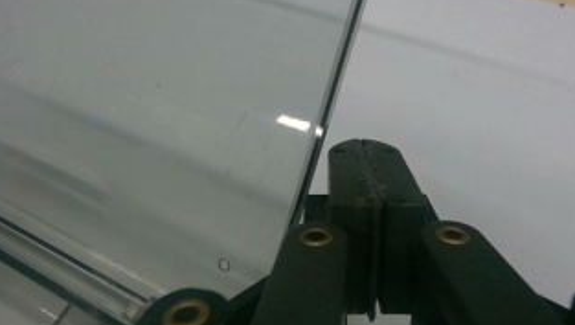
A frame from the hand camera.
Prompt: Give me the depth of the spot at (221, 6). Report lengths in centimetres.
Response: Approx. 22.2 centimetres.

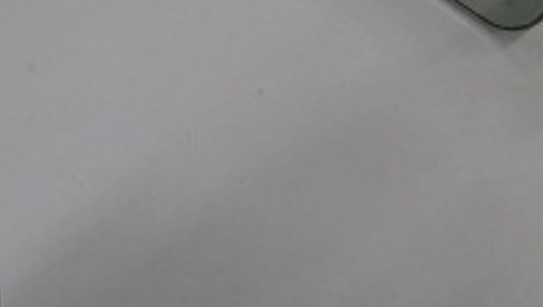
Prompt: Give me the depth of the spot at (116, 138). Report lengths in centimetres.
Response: Approx. 17.2 centimetres.

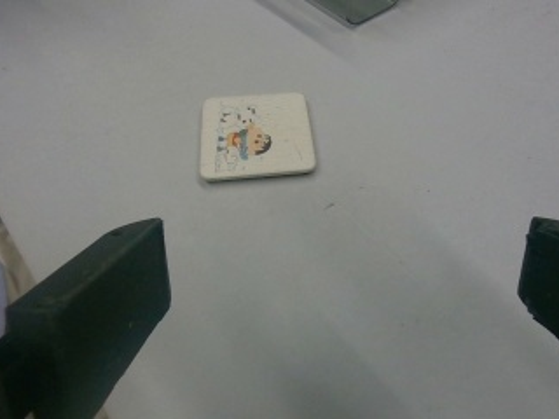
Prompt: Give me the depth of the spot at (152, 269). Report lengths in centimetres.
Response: Approx. 8.8 centimetres.

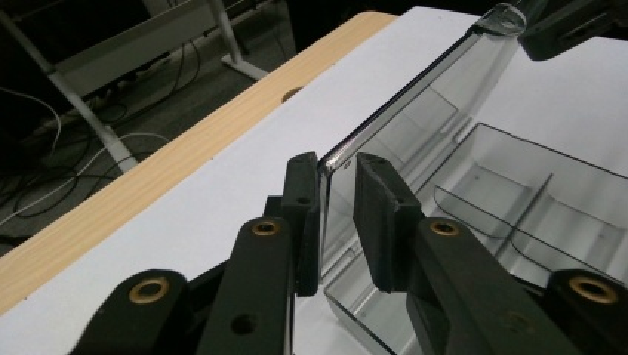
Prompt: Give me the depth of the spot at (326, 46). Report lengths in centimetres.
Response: Approx. 50.3 centimetres.

